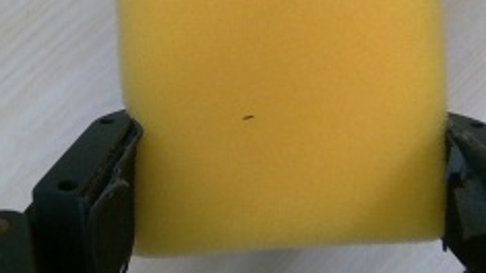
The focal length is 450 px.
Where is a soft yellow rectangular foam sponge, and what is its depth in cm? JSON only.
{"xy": [280, 3], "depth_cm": 9.2}
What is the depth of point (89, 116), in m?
0.194
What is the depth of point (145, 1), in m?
0.094
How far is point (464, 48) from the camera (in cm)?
19.4
